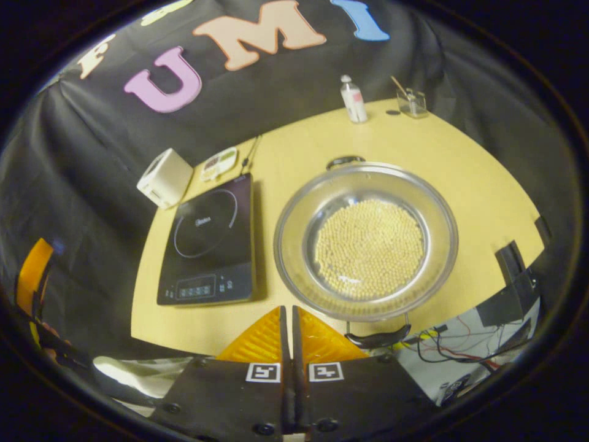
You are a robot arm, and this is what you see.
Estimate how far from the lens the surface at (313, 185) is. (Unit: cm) About 34 centimetres.
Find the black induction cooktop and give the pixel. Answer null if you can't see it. (210, 242)
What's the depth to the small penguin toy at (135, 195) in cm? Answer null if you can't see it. null
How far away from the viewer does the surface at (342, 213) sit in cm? About 35 centimetres.
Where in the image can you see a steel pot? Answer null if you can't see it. (367, 236)
